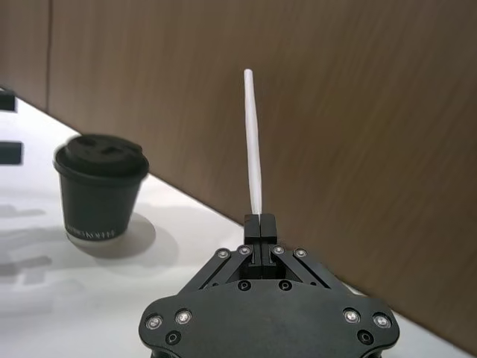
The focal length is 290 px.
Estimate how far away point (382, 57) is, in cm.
31.2
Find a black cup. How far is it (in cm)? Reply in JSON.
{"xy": [101, 169], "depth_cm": 27.5}
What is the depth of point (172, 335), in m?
0.104
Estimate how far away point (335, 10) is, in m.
0.323
